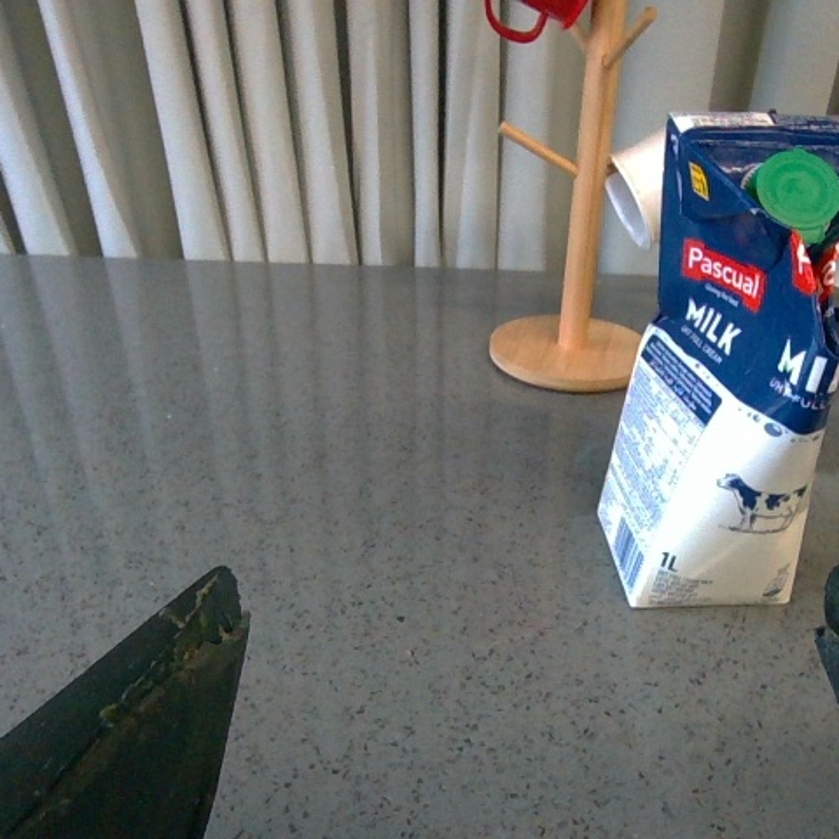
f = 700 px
Can you tell me which is farther away, the green cap or the wooden mug tree seen at (x=568, y=350)?
A) the green cap
B) the wooden mug tree
Answer: B)
how wide would u say the green cap is
A) 63 mm
B) 29 mm
C) 13 mm
Answer: B)
